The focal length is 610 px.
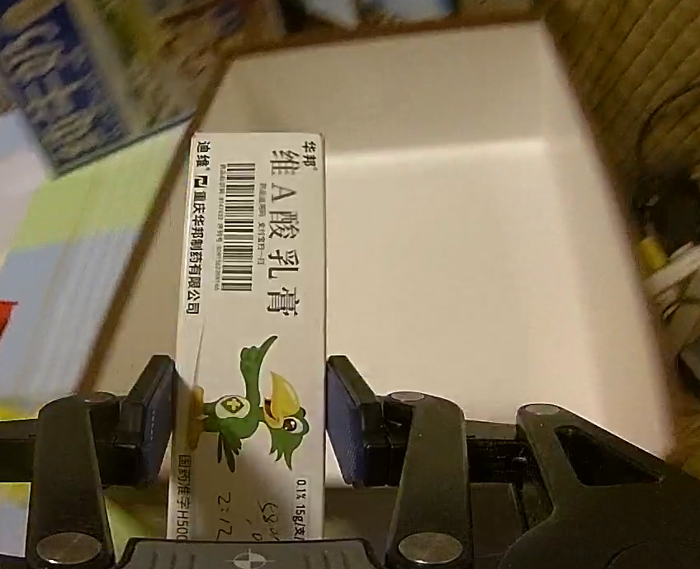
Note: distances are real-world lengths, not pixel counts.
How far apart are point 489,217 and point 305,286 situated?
1.070ft

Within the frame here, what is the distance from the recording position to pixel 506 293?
0.400 metres

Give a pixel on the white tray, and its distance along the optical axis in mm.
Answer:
(456, 230), 443 mm

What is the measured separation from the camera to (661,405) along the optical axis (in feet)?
0.712

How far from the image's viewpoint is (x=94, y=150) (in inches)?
22.78

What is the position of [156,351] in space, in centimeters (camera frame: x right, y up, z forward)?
(-10.1, -3.6, 31.5)

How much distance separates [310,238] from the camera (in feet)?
0.482

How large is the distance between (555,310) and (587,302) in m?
0.023

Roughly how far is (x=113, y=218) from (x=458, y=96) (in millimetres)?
314

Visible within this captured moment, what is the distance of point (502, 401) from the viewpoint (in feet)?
1.146

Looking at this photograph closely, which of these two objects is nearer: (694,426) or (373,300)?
(373,300)

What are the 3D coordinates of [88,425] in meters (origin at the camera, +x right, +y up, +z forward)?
(-0.038, -0.022, 0.085)

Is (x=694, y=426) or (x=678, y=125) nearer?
(x=694, y=426)

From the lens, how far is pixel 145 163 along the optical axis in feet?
1.867

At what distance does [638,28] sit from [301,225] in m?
0.664

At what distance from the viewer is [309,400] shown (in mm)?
135

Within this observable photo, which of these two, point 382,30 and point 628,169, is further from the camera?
point 628,169

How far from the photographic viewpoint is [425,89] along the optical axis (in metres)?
0.463
